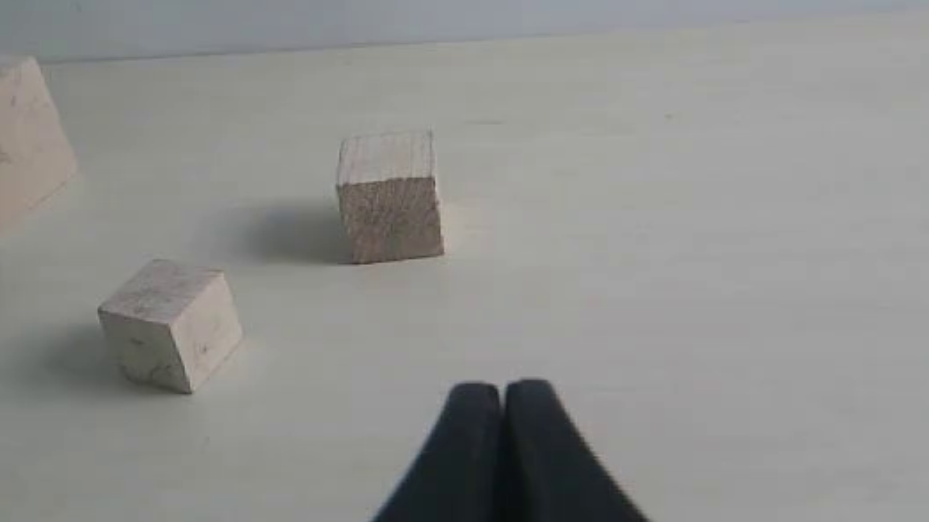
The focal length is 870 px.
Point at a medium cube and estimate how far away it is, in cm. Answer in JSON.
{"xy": [389, 196], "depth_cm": 43.2}
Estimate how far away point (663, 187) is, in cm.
49.3
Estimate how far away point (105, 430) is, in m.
0.37
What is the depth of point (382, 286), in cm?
43.9
